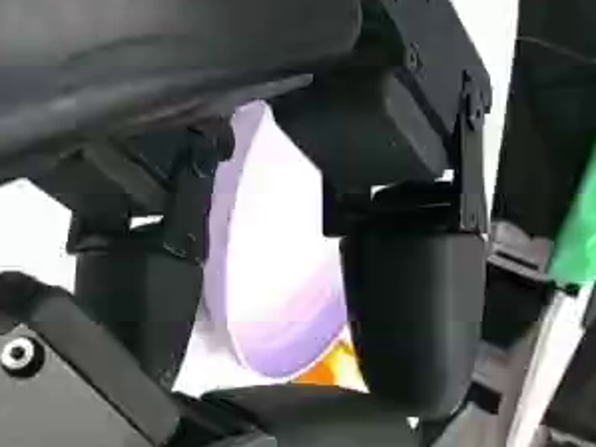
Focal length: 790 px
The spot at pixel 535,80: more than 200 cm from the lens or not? No.
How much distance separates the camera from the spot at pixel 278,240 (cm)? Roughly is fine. 40 cm.
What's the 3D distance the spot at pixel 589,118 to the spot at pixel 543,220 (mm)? 168 mm.
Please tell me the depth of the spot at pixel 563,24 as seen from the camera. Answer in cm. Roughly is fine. 86 cm.
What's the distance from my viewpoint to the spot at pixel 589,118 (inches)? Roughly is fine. 36 in.
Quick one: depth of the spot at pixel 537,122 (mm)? 952 mm.
